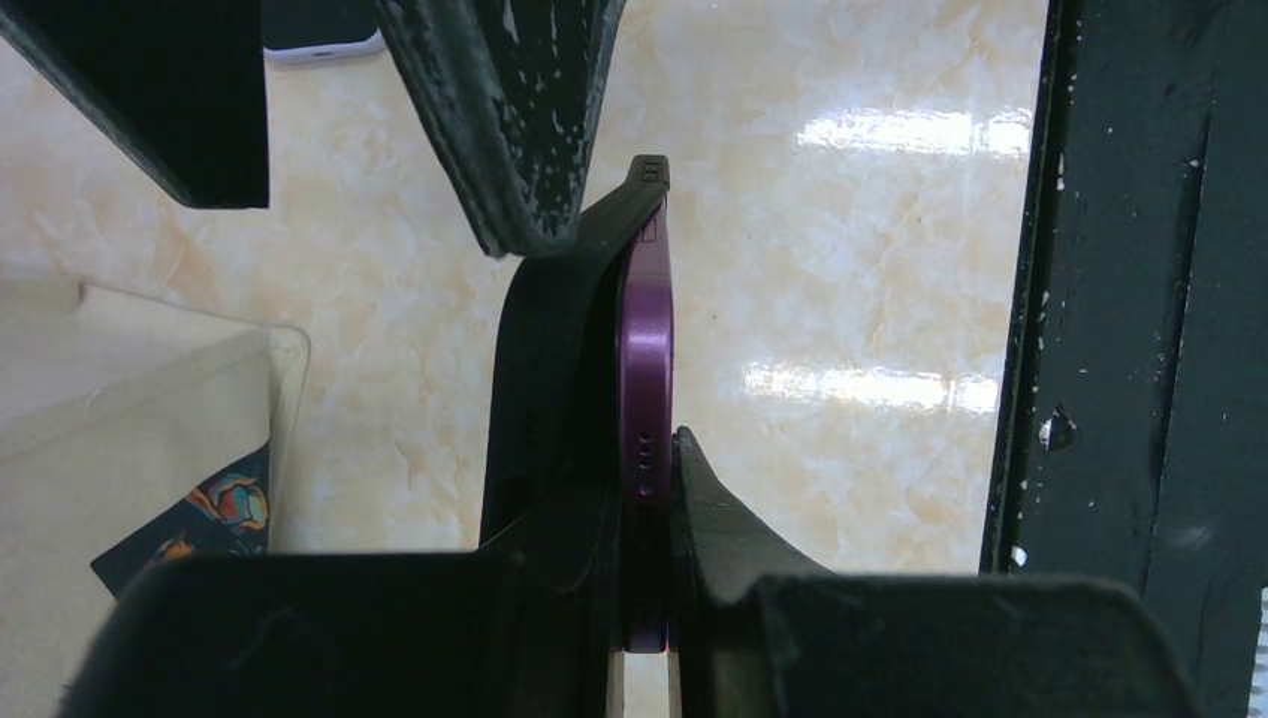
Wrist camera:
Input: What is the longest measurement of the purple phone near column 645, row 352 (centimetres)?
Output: roughly 8 centimetres
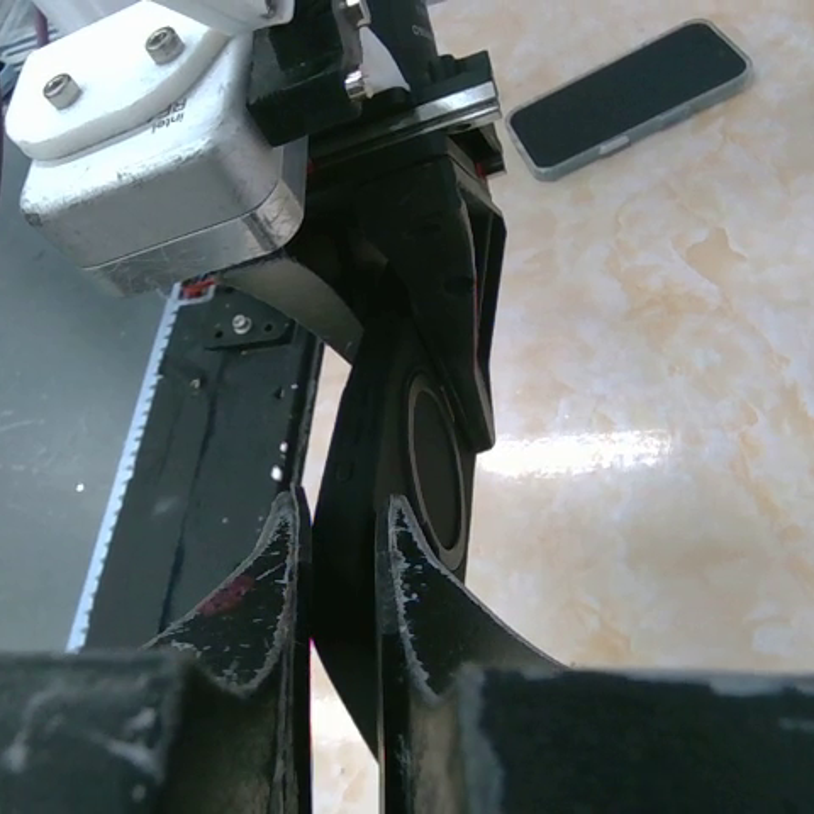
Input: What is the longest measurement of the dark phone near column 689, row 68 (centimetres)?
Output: roughly 15 centimetres
